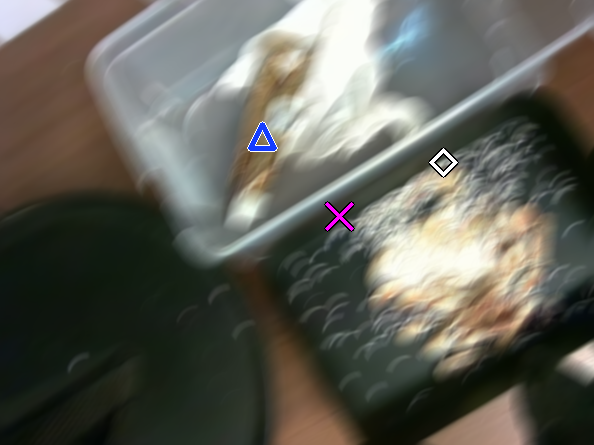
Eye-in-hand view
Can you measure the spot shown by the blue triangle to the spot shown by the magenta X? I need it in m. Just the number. 0.096
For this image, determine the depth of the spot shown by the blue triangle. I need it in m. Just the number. 0.346
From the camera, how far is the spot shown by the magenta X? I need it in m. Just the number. 0.354
